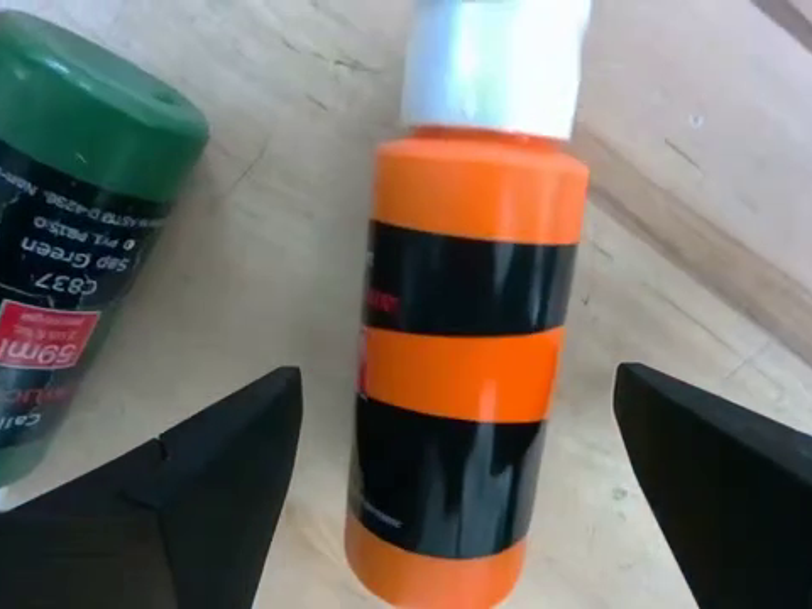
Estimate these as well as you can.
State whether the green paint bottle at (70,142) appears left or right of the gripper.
left
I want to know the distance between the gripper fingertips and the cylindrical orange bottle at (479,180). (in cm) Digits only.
4.9
